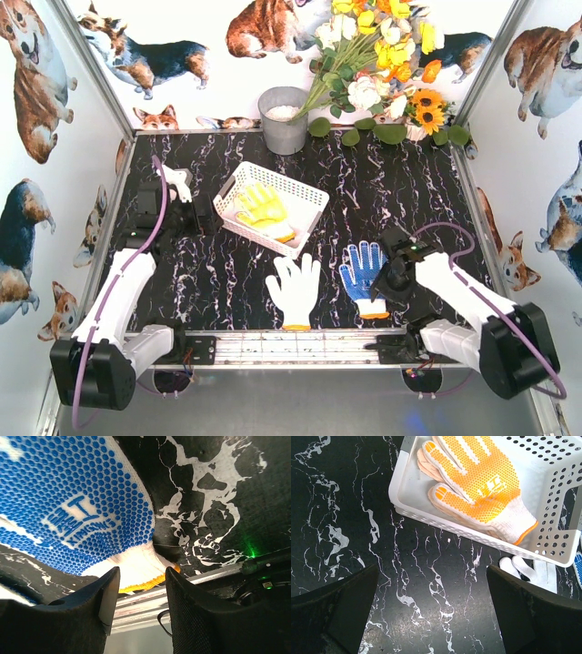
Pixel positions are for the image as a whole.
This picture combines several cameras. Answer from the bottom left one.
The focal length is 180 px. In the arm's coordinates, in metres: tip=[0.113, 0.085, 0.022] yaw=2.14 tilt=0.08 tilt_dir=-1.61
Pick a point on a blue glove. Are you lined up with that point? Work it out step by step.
Blue glove: pixel (77, 504)
Going straight down, the gripper lands at: (143, 565)
Offset right in the picture ≈ -0.042 m
Offset up in the picture ≈ 0.057 m
Picture right, in the arm's axes = (cos(yaw), sin(yaw)) = (cos(2.14), sin(2.14)) = (-0.539, 0.842)
Picture up, in the arm's axes = (-sin(yaw), cos(yaw)) = (-0.842, -0.539)
Move = offset right · picture right + offset up · picture up = -0.042 · (-0.539, 0.842) + 0.057 · (-0.842, -0.539) = (-0.025, -0.066) m
Target = tip + move = (0.113, 0.085) + (-0.025, -0.066) = (0.088, 0.019) m
Length of the move = √((-0.025)² + (-0.066)²) = 0.071 m
Lined up (within 0.02 m)? 0.071 ≥ 0.02, so no
